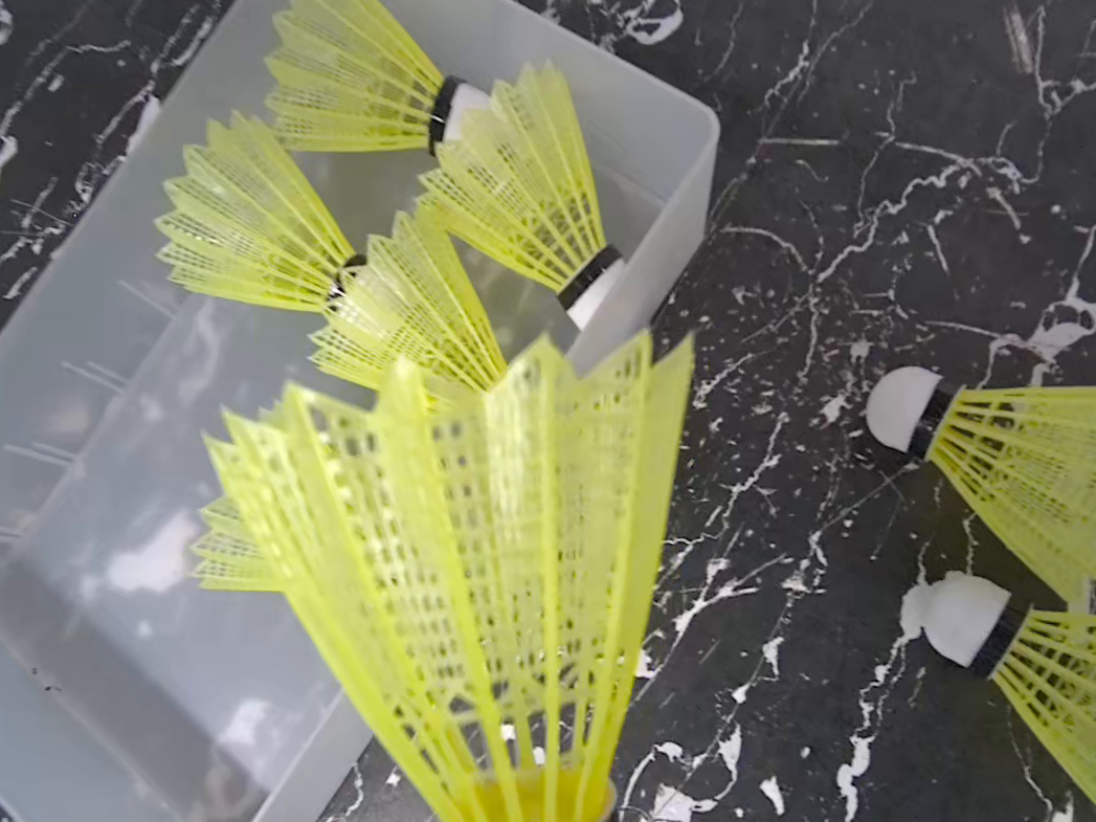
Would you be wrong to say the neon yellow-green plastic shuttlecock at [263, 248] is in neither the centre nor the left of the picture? yes
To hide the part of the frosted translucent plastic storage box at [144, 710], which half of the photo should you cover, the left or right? left
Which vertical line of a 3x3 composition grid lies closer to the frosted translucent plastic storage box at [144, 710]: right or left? left
